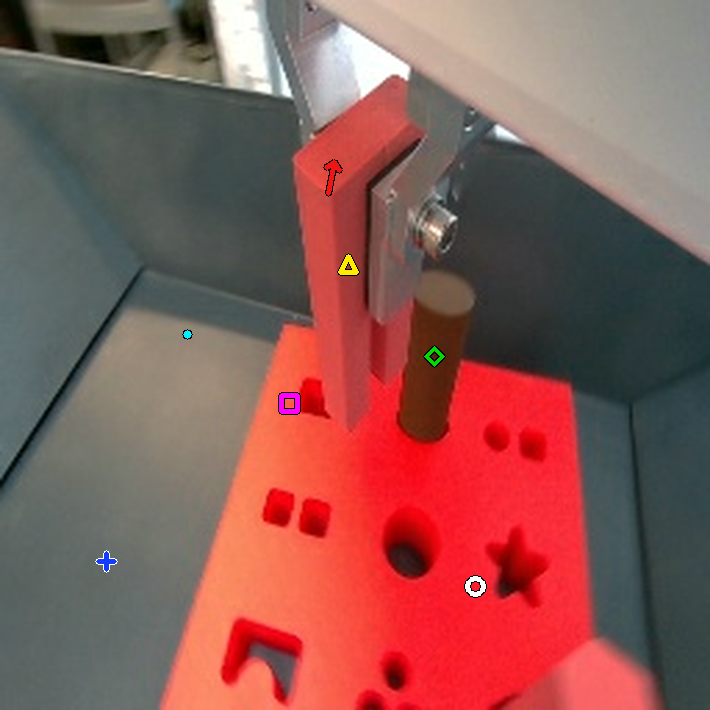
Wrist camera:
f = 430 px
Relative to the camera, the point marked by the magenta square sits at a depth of 32.4 cm.
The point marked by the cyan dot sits 42.1 cm from the camera.
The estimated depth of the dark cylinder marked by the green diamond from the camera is 24.9 cm.
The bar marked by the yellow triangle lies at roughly 13.1 cm from the camera.
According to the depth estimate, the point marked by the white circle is 26.0 cm from the camera.
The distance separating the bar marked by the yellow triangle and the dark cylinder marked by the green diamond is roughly 13.0 cm.
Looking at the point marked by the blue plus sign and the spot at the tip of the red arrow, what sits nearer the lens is the spot at the tip of the red arrow.
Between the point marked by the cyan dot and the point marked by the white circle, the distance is 30.8 cm.
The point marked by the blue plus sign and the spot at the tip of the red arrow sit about 30.9 cm from each other.
